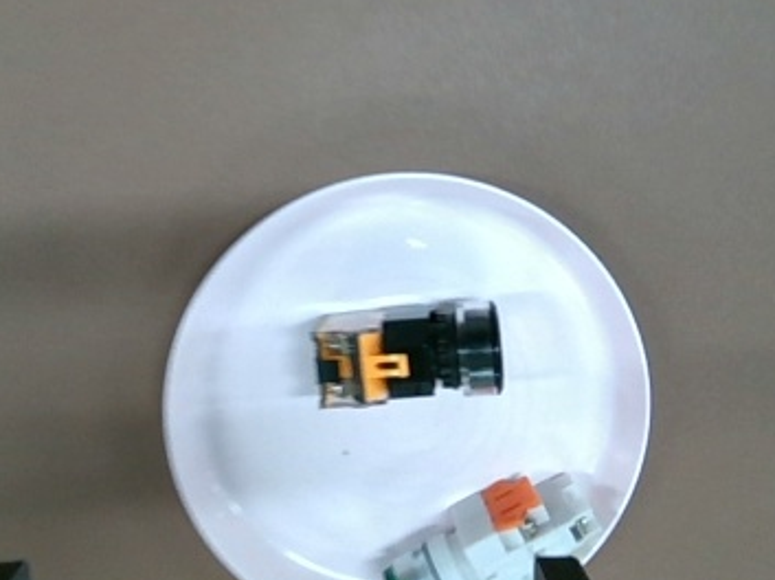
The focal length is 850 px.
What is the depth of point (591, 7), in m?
0.319
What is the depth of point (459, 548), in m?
0.324
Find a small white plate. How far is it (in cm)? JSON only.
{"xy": [301, 493], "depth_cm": 34.3}
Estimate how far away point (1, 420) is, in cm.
34.0
